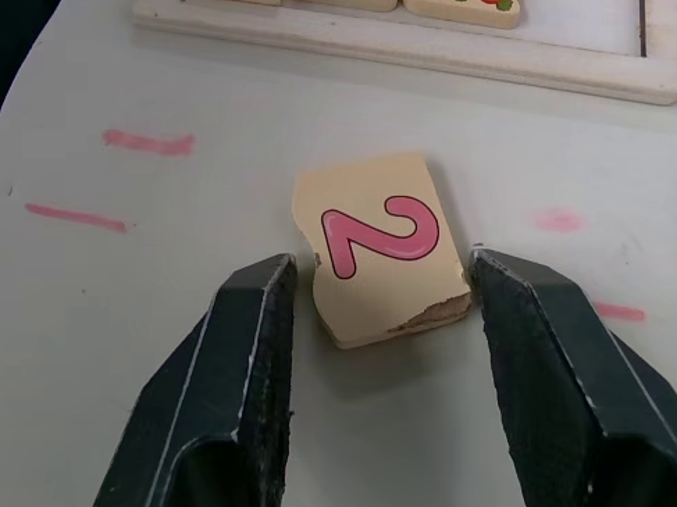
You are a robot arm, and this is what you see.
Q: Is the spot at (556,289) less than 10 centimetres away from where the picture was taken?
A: Yes.
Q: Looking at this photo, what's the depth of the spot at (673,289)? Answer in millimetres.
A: 101 millimetres.
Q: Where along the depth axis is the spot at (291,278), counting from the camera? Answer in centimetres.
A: 9.8 centimetres.
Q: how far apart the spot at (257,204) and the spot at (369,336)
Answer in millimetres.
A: 36 millimetres.
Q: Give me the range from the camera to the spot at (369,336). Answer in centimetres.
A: 9.7 centimetres.
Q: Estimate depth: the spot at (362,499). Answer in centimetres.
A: 8.9 centimetres.
